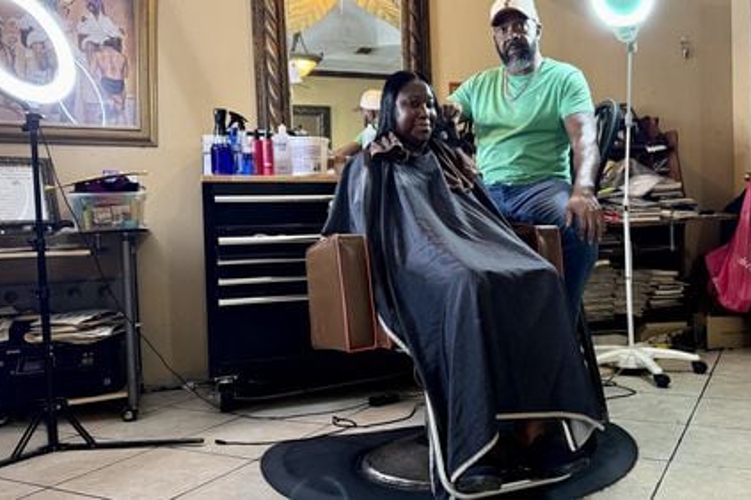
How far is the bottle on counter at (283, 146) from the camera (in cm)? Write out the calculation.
Edge pixels: (280, 124), (283, 174)
Real size: about 22.0 cm
Size in the image = sqrt((283 - 280)^2 + (174 - 124)^2) = 50 px
Focal length: about 700 px
Depth = focal length * real size / size in the image = 700 * 22.0 / 50 = 308.0 cm
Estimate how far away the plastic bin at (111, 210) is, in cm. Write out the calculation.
Edge pixels: (71, 211), (145, 209)
Real size: about 29.0 cm
Size in the image = sqrt((145 - 71)^2 + (211 - 209)^2) = 74 px
Depth = focal length * real size / size in the image = 700 * 29.0 / 74 = 274.3 cm
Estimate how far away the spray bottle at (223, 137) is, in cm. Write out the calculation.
Edge pixels: (222, 108), (222, 174)
Real size: about 28.4 cm
Size in the image = 174 - 108 = 66 px
Depth = focal length * real size / size in the image = 700 * 28.4 / 66 = 301.2 cm
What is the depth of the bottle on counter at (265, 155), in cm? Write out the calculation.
Edge pixels: (265, 131), (265, 175)
Real size: about 19.1 cm
Size in the image = 175 - 131 = 44 px
Depth = focal length * real size / size in the image = 700 * 19.1 / 44 = 303.9 cm
